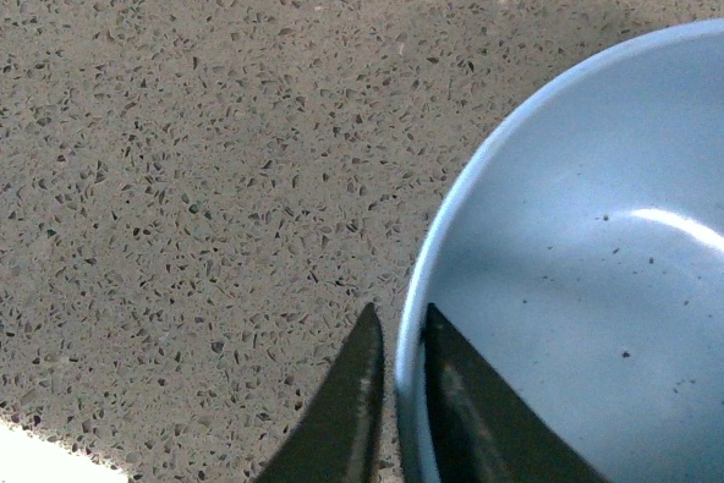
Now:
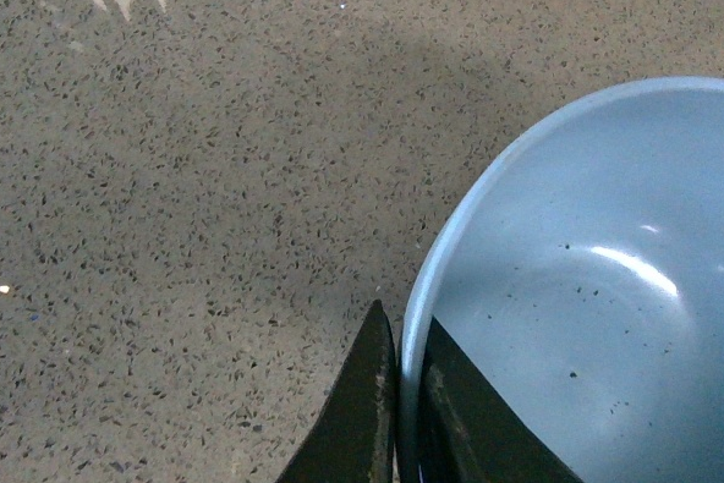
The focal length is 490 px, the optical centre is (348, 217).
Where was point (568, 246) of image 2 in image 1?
moved
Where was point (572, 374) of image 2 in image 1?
moved
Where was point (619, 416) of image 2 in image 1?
moved
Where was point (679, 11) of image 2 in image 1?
out of view
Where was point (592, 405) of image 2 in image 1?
moved
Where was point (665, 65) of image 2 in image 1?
out of view
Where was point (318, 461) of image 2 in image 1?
on the gripper
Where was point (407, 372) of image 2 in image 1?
on the gripper
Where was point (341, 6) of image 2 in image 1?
out of view
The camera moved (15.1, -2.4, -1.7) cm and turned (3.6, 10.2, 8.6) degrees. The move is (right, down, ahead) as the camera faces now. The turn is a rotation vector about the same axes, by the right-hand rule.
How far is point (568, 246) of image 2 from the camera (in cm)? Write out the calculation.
Same point in image 1: it moved, so can't triangulate
Depth ≈ 13.6 cm
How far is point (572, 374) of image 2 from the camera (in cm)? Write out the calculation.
Same point in image 1: it moved, so can't triangulate
Depth ≈ 13.5 cm
